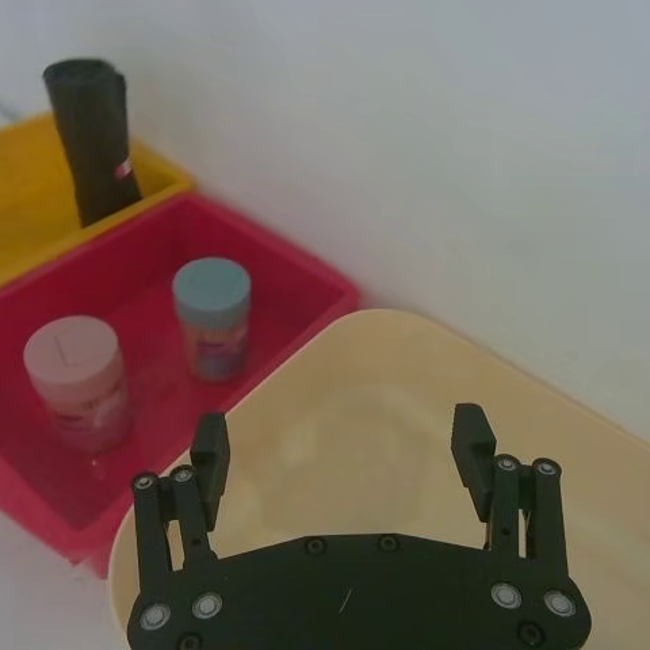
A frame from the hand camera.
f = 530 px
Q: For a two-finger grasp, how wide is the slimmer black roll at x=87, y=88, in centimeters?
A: 4.6 cm
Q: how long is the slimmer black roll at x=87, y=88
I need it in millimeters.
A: 106 mm
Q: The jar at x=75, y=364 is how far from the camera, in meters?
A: 0.287 m
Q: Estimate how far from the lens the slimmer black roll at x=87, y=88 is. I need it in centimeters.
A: 34.4 cm
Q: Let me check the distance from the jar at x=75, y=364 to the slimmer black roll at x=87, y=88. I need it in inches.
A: 7.3 in
